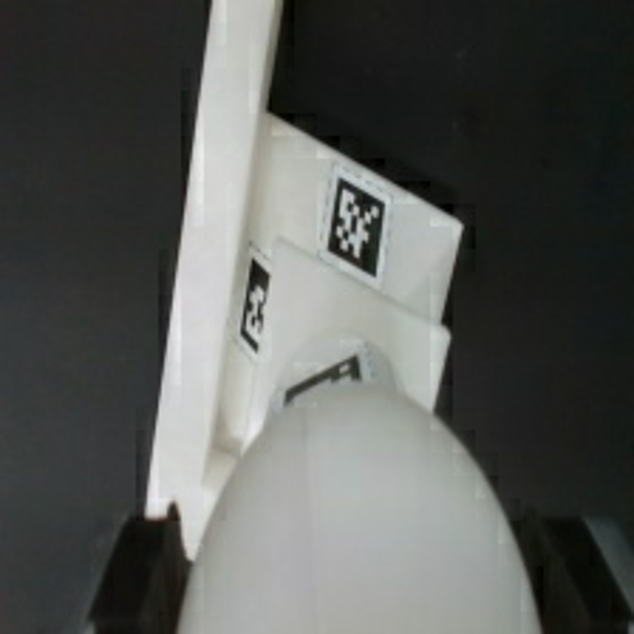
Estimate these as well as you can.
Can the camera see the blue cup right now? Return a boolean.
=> False
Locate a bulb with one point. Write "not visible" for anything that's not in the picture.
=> 355,510
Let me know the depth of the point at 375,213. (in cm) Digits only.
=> 17.9
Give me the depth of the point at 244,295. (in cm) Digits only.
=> 18.6
